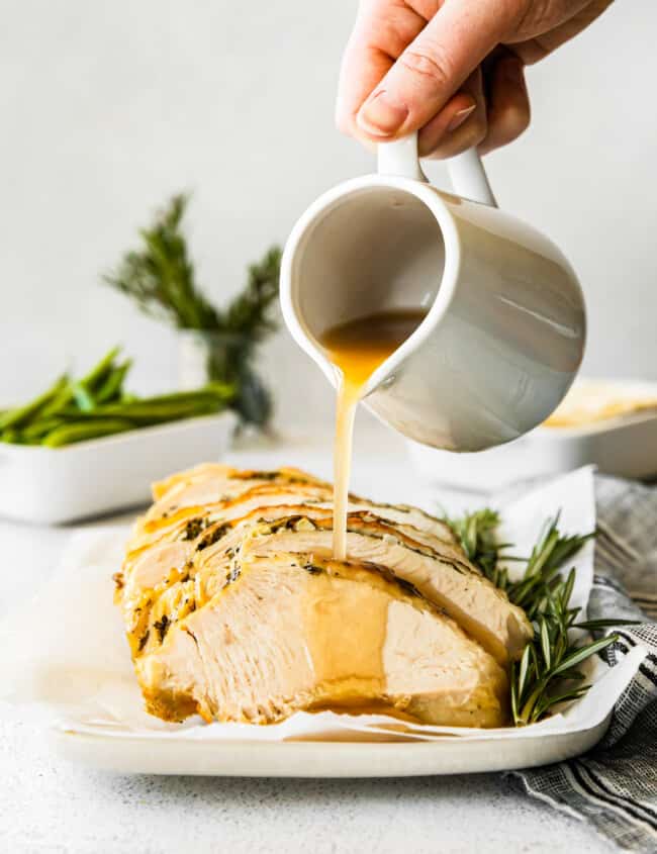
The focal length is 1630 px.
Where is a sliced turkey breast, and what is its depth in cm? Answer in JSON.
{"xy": [318, 652], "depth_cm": 55.4}
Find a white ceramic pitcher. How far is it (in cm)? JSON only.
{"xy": [460, 287], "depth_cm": 55.5}
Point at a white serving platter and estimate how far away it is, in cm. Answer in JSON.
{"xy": [318, 756], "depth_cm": 53.0}
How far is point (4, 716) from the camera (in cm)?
61.2
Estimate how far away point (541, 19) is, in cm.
68.6
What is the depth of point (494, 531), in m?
0.800
